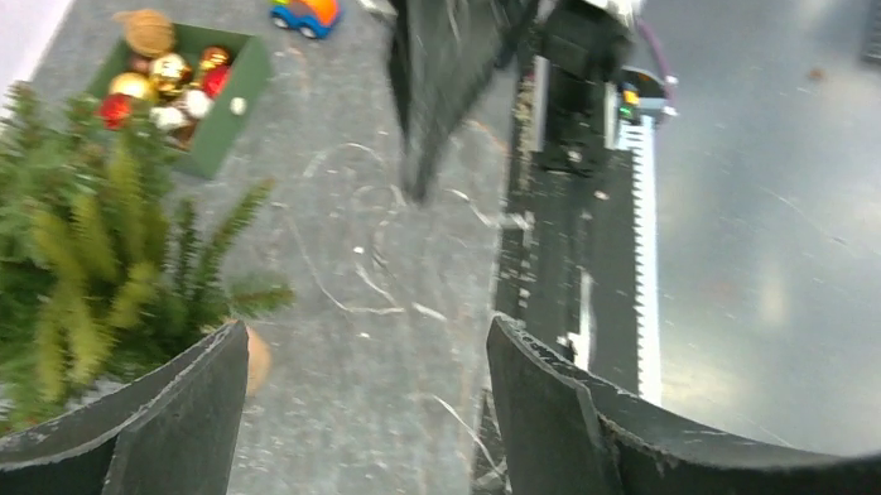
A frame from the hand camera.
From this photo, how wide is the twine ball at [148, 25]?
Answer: 60 mm
